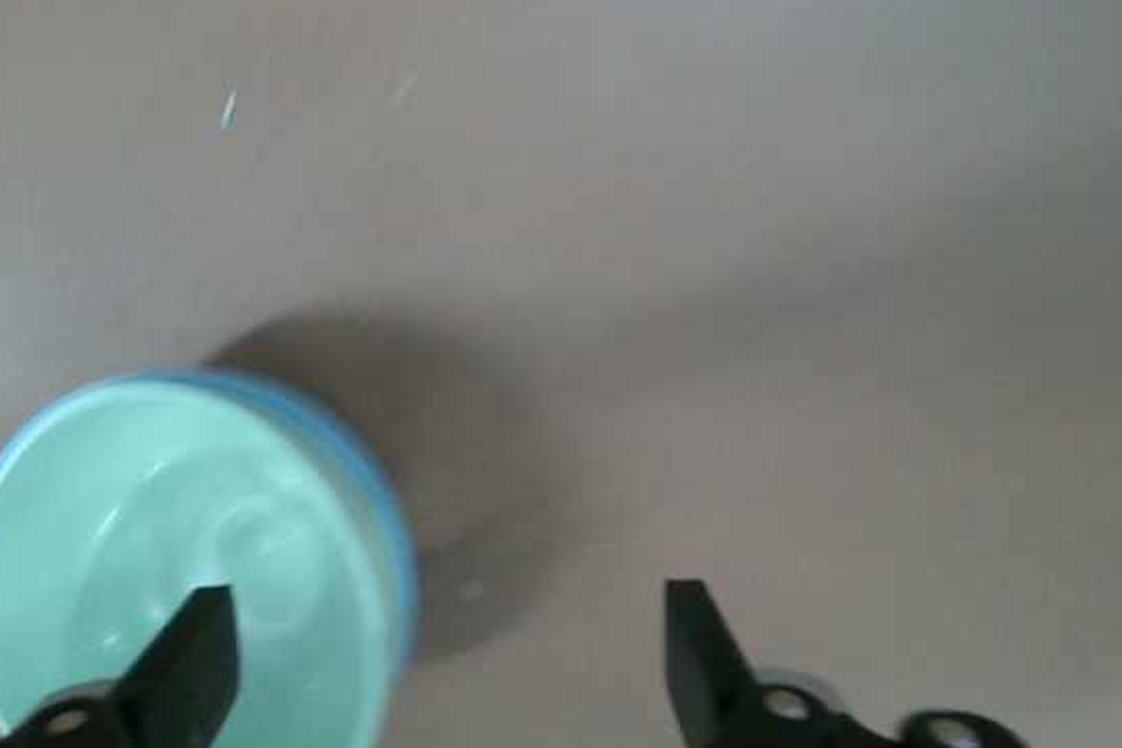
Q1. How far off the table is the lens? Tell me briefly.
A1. It's 26.1 centimetres up.

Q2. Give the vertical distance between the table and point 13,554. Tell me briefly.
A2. Its height is 5.5 centimetres.

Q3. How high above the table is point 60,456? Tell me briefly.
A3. It's 5.0 centimetres up.

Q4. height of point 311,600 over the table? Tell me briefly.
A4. It's 2.3 centimetres up.

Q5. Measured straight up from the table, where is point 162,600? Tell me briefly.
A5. It's 2.5 centimetres up.

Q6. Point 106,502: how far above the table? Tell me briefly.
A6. Its height is 3.0 centimetres.

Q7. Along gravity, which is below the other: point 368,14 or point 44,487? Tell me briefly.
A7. It's point 368,14.

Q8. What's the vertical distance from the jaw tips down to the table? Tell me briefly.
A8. I'd estimate 11.0 centimetres.

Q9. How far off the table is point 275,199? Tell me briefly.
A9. It's 0.0 centimetres up.

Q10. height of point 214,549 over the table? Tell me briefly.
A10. It's 1.9 centimetres up.

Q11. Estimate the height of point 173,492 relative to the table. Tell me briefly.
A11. It's 2.0 centimetres up.

